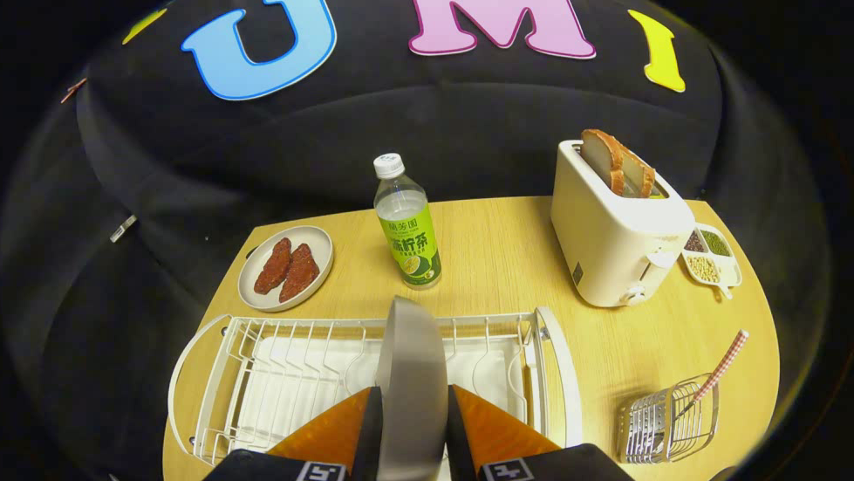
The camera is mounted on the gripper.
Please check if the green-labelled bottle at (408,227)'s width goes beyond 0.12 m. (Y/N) N.
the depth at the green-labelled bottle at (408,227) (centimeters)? Approx. 31.2 cm.
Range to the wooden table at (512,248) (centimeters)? Approx. 42.6 cm.
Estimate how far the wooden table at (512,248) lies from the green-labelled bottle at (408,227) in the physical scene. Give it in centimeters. Approx. 19.5 cm.
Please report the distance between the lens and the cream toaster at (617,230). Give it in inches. Approx. 8.9 in.
